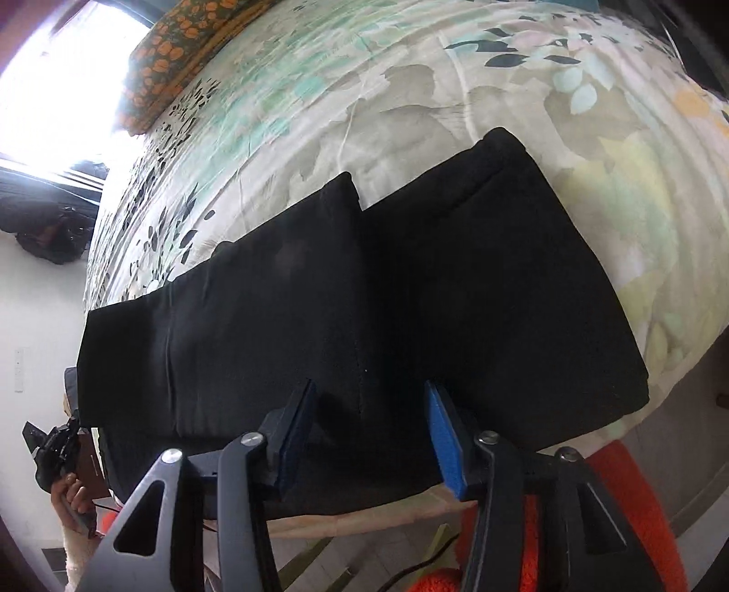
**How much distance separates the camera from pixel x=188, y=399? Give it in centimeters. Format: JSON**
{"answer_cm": 17.4}

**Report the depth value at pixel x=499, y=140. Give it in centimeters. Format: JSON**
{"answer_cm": 10.0}

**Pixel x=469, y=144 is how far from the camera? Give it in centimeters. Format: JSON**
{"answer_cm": 11.8}

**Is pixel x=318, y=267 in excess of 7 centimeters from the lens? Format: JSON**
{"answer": true}

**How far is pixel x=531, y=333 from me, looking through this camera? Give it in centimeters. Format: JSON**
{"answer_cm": 9.4}

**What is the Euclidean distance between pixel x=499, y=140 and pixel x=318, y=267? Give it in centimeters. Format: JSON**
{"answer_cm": 10.8}

